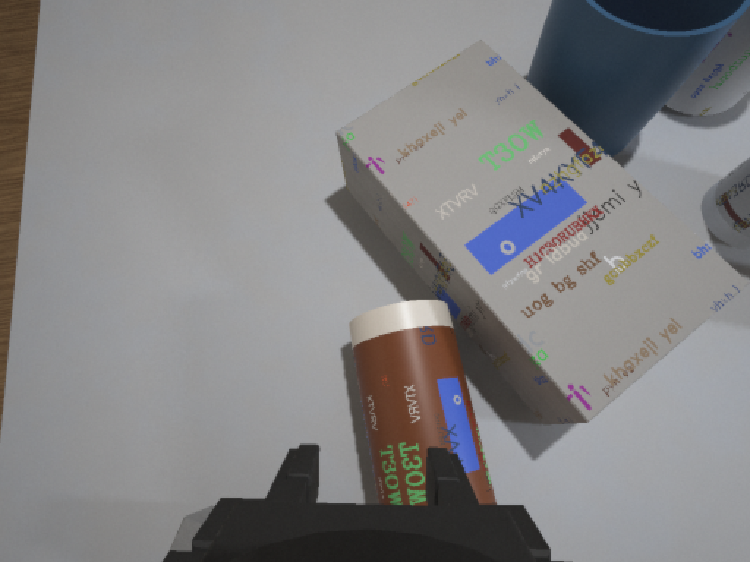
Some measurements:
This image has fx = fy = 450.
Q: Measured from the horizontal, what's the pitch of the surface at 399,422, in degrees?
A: 24
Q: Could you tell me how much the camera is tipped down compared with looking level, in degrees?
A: 71
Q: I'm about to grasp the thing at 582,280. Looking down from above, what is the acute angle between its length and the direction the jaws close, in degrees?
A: 52
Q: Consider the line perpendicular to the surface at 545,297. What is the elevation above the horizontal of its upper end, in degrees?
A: 90
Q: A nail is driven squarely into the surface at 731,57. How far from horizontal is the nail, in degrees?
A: 0
